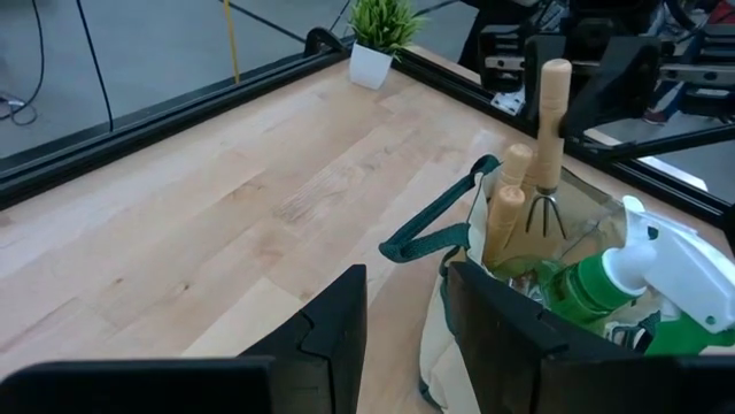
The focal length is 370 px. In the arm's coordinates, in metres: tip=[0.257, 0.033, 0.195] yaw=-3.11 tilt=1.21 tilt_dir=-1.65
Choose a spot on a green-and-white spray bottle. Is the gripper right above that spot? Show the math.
Green-and-white spray bottle: pixel (643, 276)
Spot straight below the gripper: below the image
Gap right in the image ≈ 0.143 m
Gap up in the image ≈ 0.051 m
Image right, in the arm's axes = (cos(yaw), sin(yaw)) = (cos(-3.11), sin(-3.11)) = (-1.000, -0.032)
Image up, in the arm's axes = (-sin(yaw), cos(yaw)) = (0.032, -1.000)
Move = gap right × image right + gap up × image up = 0.143 × (-1.000, -0.032) + 0.051 × (0.032, -1.000) = (-0.141, -0.056) m
Target = tip + move = (0.257, 0.033) + (-0.141, -0.056) = (0.116, -0.023) m
Length of the move = √((-0.141)² + (-0.056)²) = 0.152 m
Lined up (within 0.02 m)? 0.152 ≥ 0.02, so no
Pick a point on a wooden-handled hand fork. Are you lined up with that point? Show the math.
Wooden-handled hand fork: pixel (549, 137)
Spot straight below the gripper: below the image
Gap right in the image ≈ 0.115 m
Gap up in the image ≈ 0.147 m
Image right, in the arm's axes = (cos(yaw), sin(yaw)) = (cos(-3.11), sin(-3.11)) = (-1.000, -0.032)
Image up, in the arm's axes = (-sin(yaw), cos(yaw)) = (0.032, -1.000)
Move = gap right × image right + gap up × image up = 0.115 × (-1.000, -0.032) + 0.147 × (0.032, -1.000) = (-0.110, -0.151) m
Target = tip + move = (0.257, 0.033) + (-0.110, -0.151) = (0.147, -0.118) m
Length of the move = √((-0.110)² + (-0.151)²) = 0.187 m
Lined up (within 0.02 m)? 0.187 ≥ 0.02, so no
